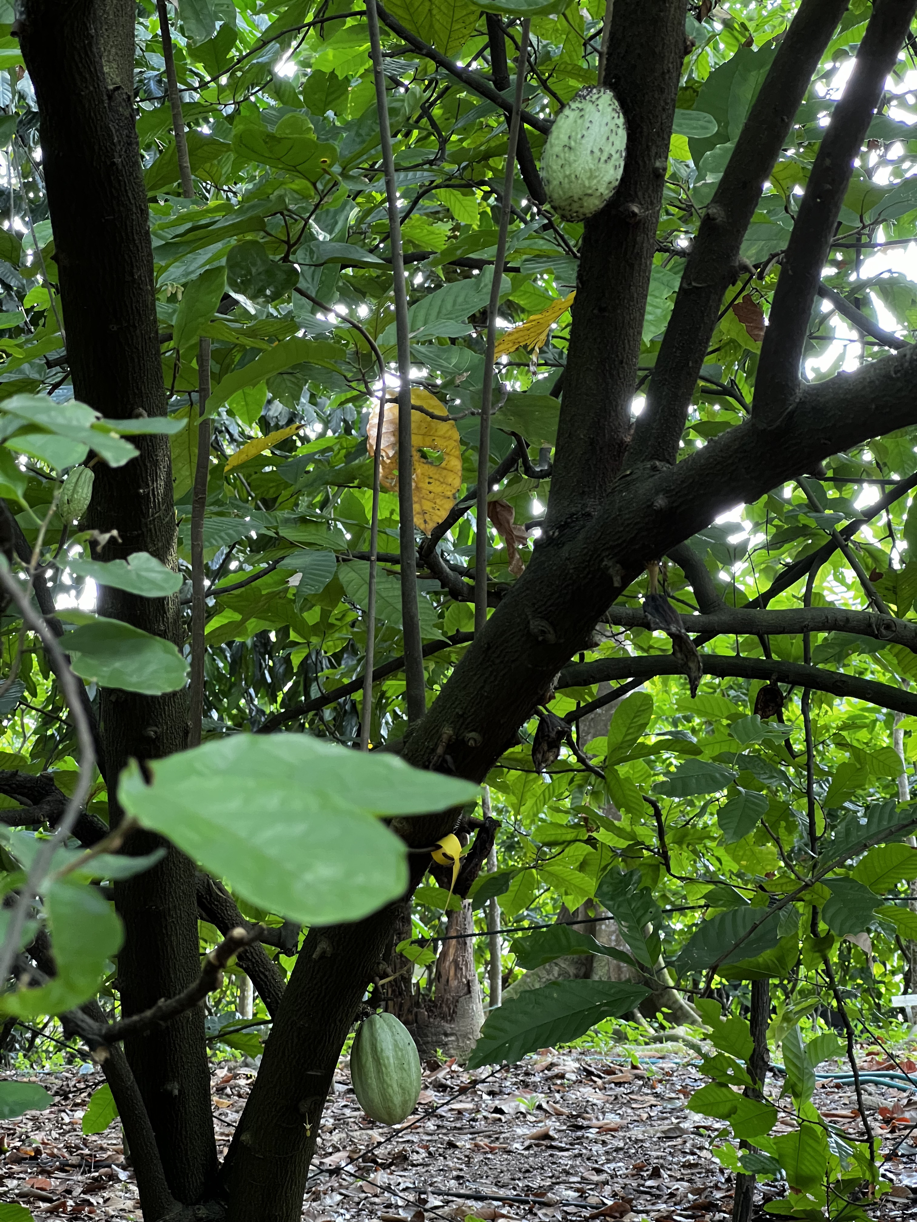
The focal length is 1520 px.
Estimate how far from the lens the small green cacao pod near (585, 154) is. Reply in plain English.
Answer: 4.6 feet or so.
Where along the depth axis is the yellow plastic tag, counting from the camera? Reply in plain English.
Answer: It's about 4.8 feet away.
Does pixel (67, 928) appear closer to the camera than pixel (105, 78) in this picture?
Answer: Yep
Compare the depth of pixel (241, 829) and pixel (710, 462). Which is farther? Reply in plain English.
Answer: Pixel (710, 462) is further.
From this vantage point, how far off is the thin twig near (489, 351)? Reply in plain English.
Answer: About 5.0 feet.
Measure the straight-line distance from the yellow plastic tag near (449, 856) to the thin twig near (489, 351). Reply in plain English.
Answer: It comes to 1.6 feet.
